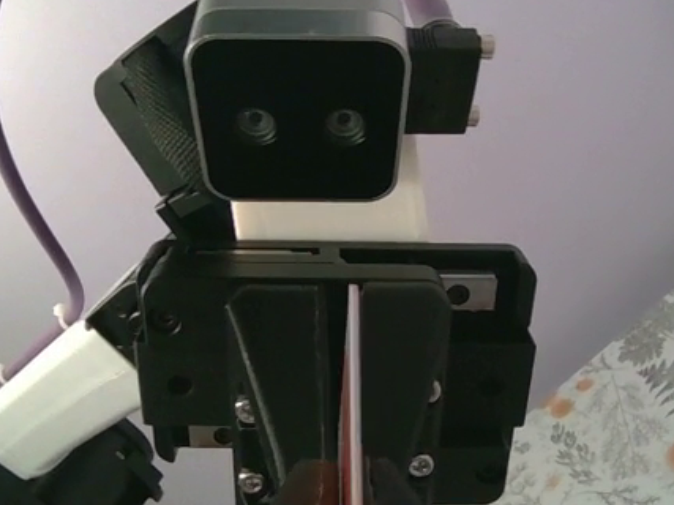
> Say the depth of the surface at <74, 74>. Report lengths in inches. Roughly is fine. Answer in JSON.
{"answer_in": 28}
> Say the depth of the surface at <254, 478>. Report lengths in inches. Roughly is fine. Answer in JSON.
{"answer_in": 6}
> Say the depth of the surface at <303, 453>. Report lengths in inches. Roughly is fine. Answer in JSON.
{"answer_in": 5}
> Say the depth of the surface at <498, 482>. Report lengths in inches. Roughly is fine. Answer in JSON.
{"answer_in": 7}
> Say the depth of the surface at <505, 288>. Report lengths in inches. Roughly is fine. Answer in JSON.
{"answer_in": 7}
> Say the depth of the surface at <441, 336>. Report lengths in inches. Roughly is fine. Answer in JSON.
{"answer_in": 6}
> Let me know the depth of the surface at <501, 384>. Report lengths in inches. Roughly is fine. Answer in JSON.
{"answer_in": 7}
